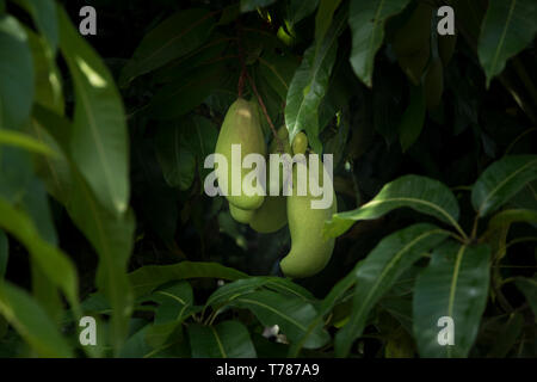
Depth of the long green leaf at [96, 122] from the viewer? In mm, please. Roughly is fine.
Somewhere near 777 mm.
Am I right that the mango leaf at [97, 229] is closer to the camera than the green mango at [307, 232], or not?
Yes.
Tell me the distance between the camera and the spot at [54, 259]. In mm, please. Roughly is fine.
716 mm from the camera.
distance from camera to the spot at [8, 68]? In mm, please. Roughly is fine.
I'd say 751 mm.
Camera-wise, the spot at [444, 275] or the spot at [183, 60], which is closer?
The spot at [444, 275], by the look of it.
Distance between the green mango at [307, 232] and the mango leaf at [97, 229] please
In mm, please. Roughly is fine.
Close to 331 mm.
